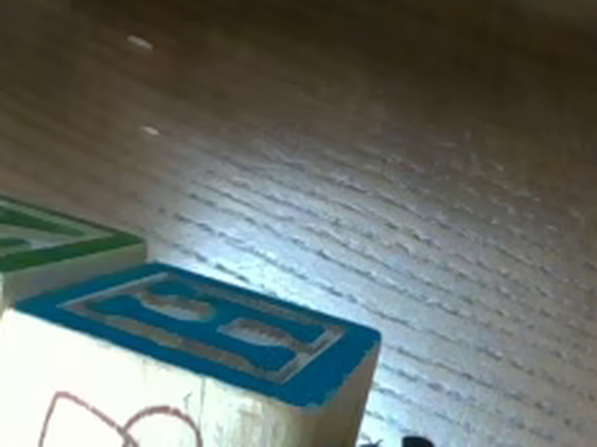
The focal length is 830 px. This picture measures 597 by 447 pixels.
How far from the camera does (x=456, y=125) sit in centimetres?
15.3

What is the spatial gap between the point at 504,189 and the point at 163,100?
7.0 cm

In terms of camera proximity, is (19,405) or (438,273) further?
(438,273)

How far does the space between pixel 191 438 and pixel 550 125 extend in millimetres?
99

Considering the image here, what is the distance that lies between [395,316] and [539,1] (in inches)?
2.57

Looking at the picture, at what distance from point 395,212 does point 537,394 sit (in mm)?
45

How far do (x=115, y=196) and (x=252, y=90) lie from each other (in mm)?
37

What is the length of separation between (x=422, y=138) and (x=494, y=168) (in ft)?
0.05

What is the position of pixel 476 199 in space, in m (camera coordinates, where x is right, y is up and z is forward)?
(0.034, 0.005, 0.154)

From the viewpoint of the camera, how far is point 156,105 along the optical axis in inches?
6.63

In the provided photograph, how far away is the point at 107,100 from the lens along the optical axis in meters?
0.17

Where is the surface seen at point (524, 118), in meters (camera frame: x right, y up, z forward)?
(0.042, 0.019, 0.149)

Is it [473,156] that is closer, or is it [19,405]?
[19,405]

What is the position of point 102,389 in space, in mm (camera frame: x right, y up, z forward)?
(-18, -15, 78)

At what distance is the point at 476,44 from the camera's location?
14.9cm

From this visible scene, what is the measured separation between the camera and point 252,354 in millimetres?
86

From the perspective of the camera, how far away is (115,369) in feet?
0.26

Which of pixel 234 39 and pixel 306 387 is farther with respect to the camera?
pixel 234 39

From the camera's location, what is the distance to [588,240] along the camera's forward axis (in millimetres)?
149

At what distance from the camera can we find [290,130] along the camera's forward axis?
161 mm

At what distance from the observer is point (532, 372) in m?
0.16
